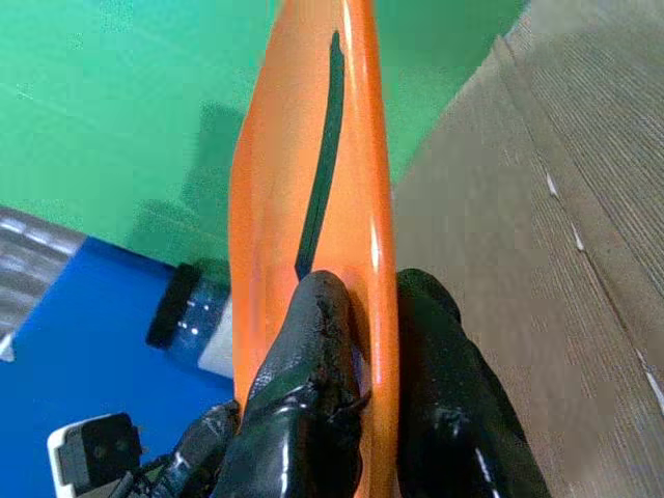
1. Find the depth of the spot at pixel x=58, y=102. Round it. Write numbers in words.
forty centimetres
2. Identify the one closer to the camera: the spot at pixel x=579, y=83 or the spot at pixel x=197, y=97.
the spot at pixel x=579, y=83
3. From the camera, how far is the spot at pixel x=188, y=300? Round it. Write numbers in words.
forty-eight centimetres
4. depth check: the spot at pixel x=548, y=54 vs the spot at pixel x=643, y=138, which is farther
the spot at pixel x=548, y=54
